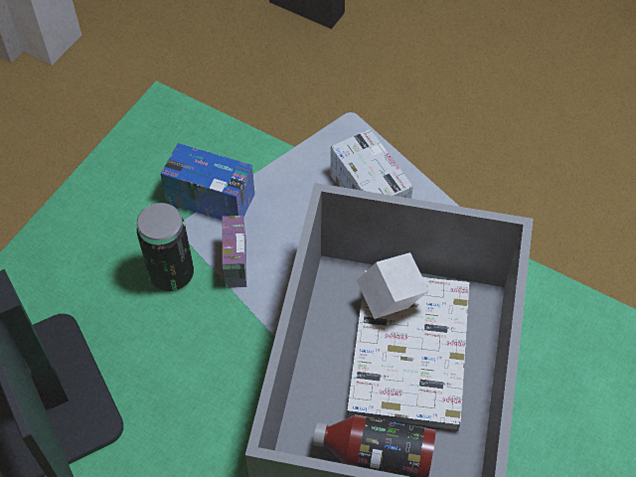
Input: Does the camera see the box at (208, 183) from a shorter distance than the spot at (38, 375)? Answer in JSON.
Output: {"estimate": false}
Input: Find the distance between the spot at (392, 377) and the camera. In feet, please. A rough figure will do. Answer in JSON.
Output: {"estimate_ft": 5}
Input: If I'm looking through this camera, how far away is the book at (413, 360) (feet)? A rough figure will do. Answer in JSON.
Output: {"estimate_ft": 5}
Input: depth from camera for the bottle at (379, 444)
In feet, please. A rough figure will do. Answer in JSON.
Output: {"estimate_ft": 4}
